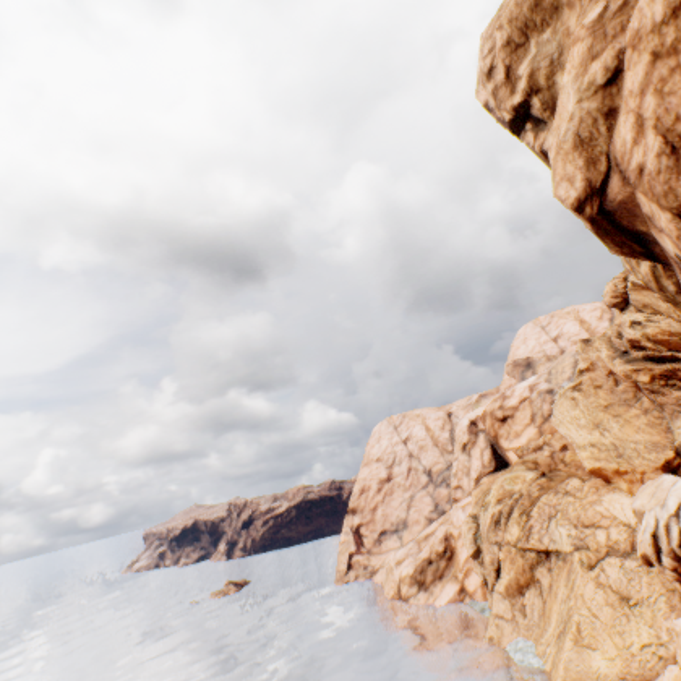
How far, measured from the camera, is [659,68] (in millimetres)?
5118

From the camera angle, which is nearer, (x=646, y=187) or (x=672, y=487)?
(x=646, y=187)

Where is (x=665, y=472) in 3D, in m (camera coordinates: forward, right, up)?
(49.45, 30.71, -12.00)

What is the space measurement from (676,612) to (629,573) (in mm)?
4919

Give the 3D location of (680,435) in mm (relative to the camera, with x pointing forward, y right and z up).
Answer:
(46857, 30697, -8150)

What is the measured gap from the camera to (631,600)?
48.2 m

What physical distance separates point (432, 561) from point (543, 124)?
80295 mm

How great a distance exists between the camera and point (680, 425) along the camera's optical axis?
46187 millimetres

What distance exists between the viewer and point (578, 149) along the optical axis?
681cm

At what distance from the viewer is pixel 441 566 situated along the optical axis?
79.9m

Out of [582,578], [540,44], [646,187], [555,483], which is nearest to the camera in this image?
[646,187]

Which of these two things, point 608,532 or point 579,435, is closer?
point 608,532

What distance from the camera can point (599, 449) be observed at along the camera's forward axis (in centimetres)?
5726

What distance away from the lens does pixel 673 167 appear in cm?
523

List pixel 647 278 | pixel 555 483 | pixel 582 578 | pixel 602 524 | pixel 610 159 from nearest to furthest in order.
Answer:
pixel 610 159 < pixel 647 278 < pixel 582 578 < pixel 602 524 < pixel 555 483

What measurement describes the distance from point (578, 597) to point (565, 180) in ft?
178

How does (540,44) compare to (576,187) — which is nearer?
(576,187)

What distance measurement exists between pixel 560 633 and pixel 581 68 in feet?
184

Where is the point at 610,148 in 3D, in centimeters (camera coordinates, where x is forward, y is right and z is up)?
(628, 348, 250)

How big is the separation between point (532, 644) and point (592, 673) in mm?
8699

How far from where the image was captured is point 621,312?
48.4 meters

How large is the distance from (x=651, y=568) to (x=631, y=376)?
1752 centimetres

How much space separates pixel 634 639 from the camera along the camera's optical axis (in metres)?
45.8
